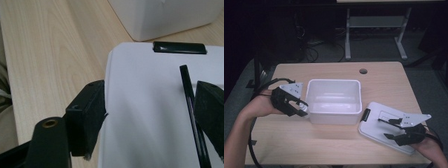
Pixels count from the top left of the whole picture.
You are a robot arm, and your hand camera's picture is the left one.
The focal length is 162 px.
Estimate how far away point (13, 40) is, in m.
0.22
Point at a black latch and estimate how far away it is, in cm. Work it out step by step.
Pixel: (179, 47)
Endpoints: (153, 46), (205, 48)
Size in pixels = √((205 − 153)² + (48 − 46)²) = 52 px
Real size ≈ 6.7 cm
Distance from the camera = focal length × real size / size in pixels = 162 × 6.7 / 52 = 20.9 cm
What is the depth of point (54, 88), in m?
0.19
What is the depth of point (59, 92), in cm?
19.1
